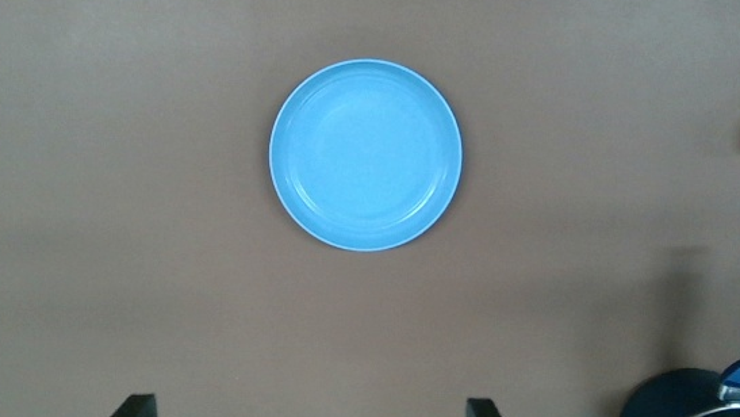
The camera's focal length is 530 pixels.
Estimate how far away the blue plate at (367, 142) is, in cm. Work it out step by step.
Physical size ≈ 20.0 cm
Edges: (365, 60), (365, 251)
Size in pixels = 251 − 60 = 191 px
Depth = focal length × physical size ÷ size in pixels = 530 × 20.0 ÷ 191 = 55.5 cm
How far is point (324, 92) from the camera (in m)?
0.544
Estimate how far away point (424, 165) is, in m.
0.559
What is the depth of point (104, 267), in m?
0.608
